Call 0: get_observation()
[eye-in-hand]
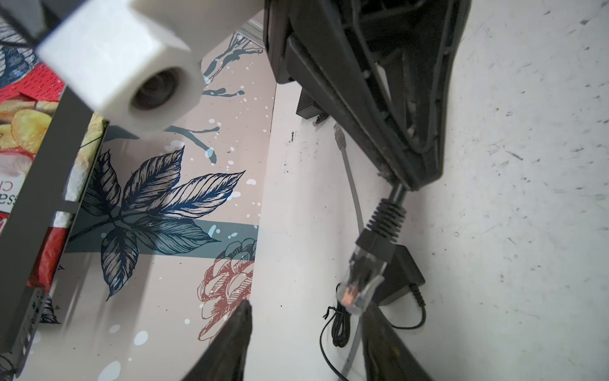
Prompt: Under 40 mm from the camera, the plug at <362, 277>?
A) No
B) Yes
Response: A

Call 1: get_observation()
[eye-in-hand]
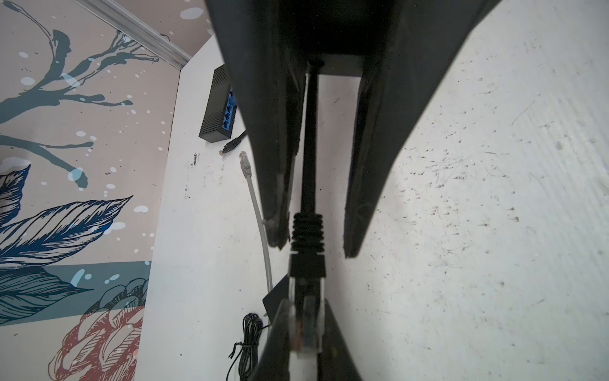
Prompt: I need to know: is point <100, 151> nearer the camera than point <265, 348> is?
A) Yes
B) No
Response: B

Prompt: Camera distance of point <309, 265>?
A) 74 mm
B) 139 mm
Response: A

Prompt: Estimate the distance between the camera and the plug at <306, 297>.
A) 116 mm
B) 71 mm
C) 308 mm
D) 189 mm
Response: B

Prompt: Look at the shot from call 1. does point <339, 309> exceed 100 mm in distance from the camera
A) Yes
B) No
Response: A

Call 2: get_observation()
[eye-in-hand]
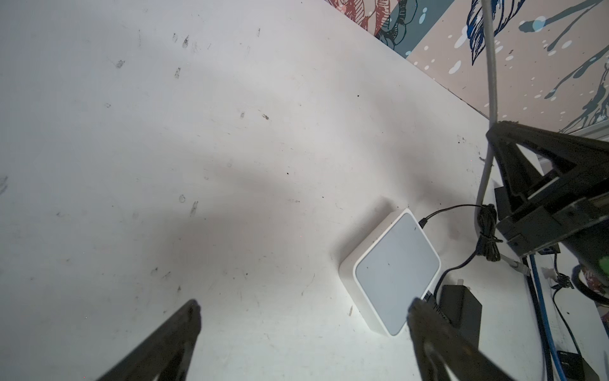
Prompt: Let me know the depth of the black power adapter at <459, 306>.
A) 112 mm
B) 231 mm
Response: B

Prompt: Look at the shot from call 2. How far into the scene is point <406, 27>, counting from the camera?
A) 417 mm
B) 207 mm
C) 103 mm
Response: A

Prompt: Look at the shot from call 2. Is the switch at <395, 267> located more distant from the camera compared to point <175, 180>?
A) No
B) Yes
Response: B

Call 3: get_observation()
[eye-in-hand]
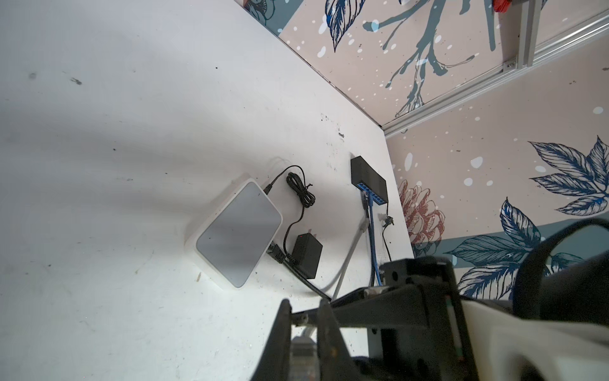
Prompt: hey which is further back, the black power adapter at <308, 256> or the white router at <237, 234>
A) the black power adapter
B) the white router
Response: A

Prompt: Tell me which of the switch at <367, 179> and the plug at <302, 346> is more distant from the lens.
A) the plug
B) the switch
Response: B

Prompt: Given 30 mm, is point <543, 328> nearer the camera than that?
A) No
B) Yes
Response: A

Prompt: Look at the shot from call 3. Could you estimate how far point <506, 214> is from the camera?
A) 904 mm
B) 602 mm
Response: B

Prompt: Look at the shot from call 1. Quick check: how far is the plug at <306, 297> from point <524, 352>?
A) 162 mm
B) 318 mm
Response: A

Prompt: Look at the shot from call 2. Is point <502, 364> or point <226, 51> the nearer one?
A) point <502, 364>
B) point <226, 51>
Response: B

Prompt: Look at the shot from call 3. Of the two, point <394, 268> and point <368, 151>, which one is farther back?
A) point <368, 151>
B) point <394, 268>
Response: A

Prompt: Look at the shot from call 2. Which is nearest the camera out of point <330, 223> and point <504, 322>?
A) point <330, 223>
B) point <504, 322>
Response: A

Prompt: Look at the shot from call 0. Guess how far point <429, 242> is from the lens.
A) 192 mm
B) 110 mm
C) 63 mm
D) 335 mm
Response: A

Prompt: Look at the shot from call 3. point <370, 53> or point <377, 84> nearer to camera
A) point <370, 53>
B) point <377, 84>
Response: A

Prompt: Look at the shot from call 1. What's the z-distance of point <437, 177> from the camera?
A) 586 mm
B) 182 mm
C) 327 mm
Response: B

